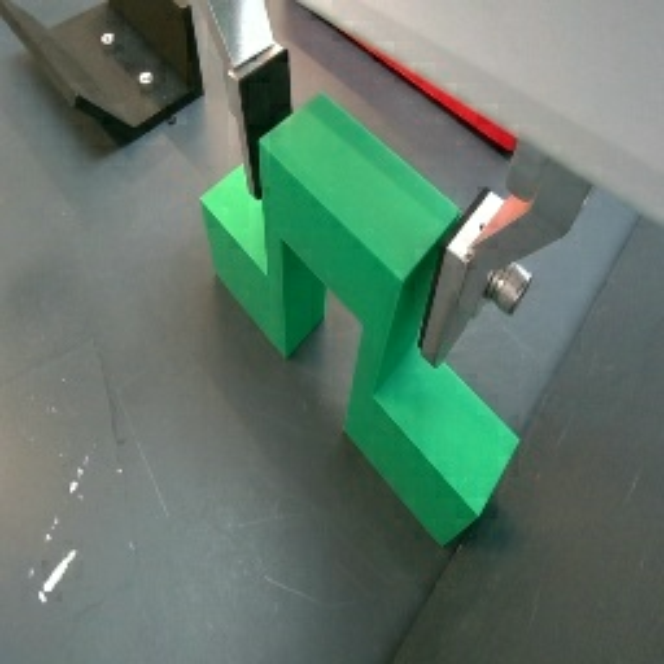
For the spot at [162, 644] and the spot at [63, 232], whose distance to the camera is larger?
It's the spot at [63, 232].

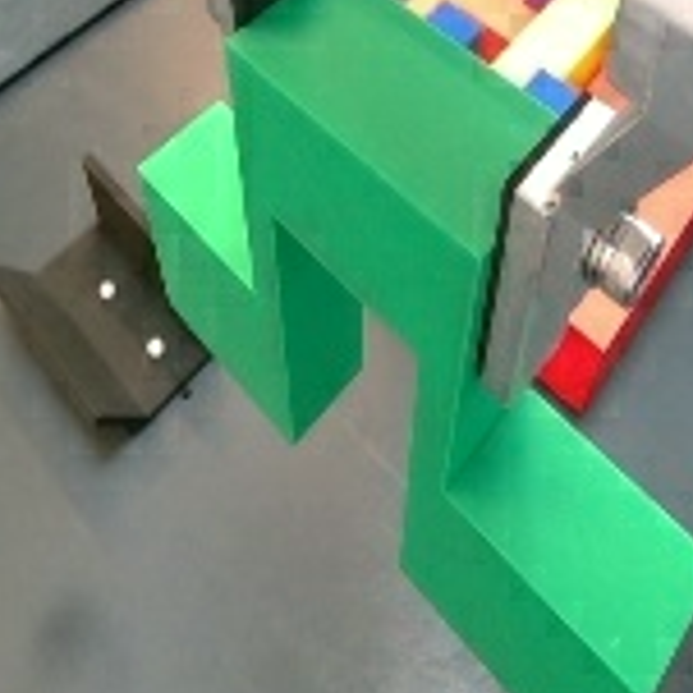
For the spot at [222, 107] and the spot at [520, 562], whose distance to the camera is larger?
It's the spot at [222, 107].

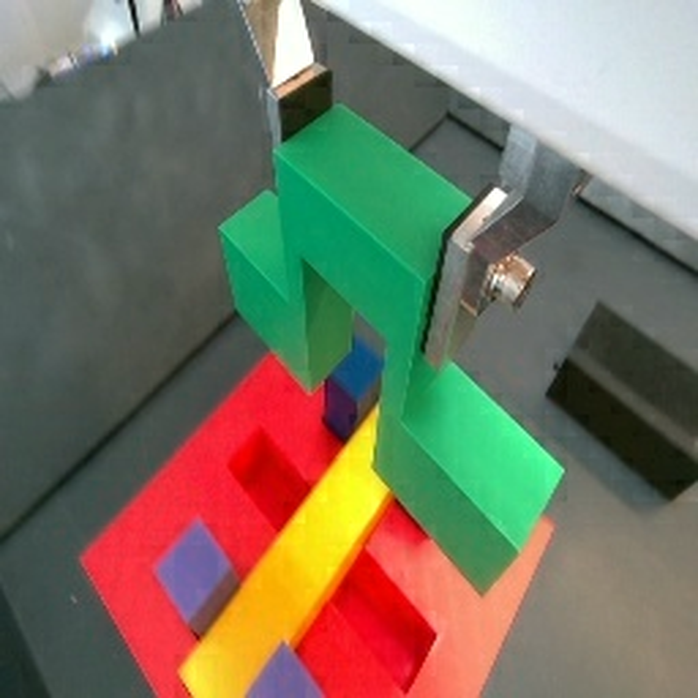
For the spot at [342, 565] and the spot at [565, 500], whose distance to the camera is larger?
It's the spot at [565, 500].

